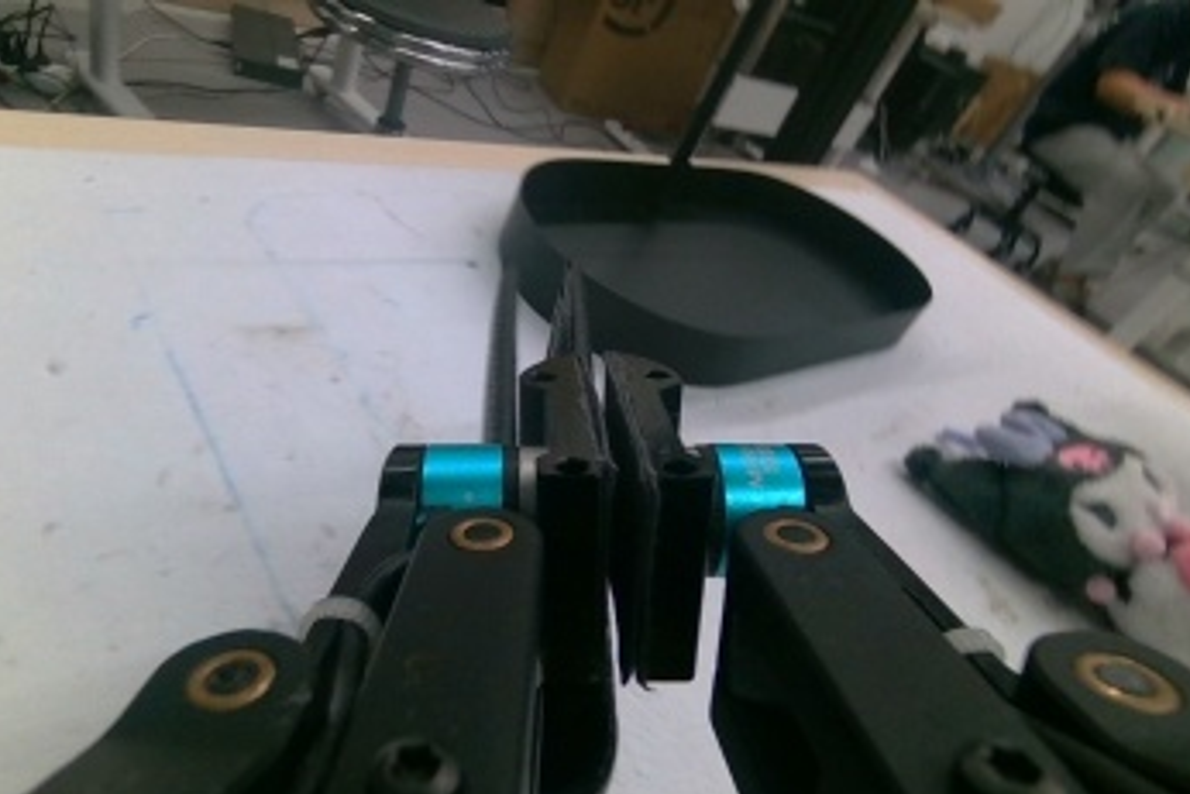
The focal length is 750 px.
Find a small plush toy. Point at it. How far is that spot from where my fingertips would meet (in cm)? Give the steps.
Where the fingertips would meet: pixel (590, 461), depth ~ 11.4 cm
Small plush toy: pixel (1054, 489), depth ~ 29.7 cm
Forward = object depth - fingertip depth = 29.7 - 11.4 = 18.3 cm
Right of the fingertips ~ 20.2 cm
Down from the fingertips ~ 2.3 cm
Total distance = sqrt(forward**2 + right**2 + down**2) = sqrt(18.3**2 + 20.2**2 + 2.3**2) = 27.4 cm
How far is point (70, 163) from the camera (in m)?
0.301
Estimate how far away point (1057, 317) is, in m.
0.608
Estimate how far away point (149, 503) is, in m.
0.199
